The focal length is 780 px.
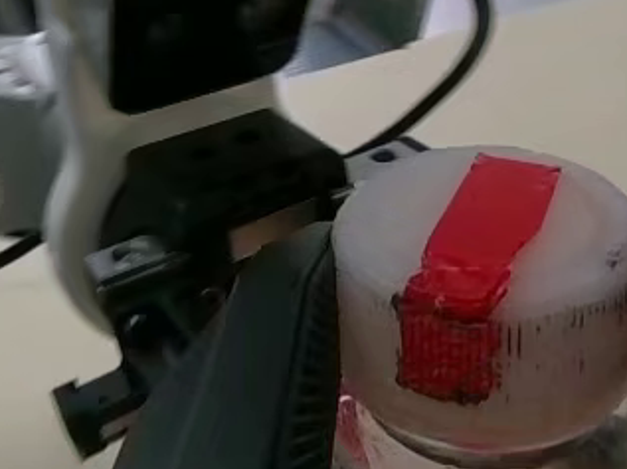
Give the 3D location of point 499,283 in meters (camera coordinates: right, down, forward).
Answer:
(0.019, 0.005, 0.079)

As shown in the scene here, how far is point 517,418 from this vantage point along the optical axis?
0.08 metres

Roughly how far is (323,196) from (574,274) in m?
0.09

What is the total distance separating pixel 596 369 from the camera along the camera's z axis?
0.08m

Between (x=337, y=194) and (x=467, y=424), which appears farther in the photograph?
(x=337, y=194)

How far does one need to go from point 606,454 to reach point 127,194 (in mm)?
114

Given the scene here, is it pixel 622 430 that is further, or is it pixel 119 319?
pixel 119 319

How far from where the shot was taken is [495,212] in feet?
0.29

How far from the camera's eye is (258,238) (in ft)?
0.52

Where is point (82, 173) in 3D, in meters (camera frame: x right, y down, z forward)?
(-0.050, -0.014, 0.176)

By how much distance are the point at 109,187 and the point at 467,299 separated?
0.12m

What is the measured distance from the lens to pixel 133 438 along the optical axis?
2.75 inches

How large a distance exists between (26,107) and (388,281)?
0.17 meters

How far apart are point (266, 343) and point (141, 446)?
13 millimetres

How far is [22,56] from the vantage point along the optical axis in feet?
0.76

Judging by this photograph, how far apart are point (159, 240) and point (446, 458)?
8.8 centimetres

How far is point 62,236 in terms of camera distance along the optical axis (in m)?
0.18

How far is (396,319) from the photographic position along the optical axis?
81 mm

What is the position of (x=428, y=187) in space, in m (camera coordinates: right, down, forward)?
(0.015, -0.006, 0.097)

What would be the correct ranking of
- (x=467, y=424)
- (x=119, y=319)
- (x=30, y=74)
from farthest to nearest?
(x=30, y=74) → (x=119, y=319) → (x=467, y=424)

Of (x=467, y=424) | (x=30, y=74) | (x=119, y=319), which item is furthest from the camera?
(x=30, y=74)

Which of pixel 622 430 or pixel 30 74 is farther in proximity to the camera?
pixel 30 74

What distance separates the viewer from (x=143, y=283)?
151 mm
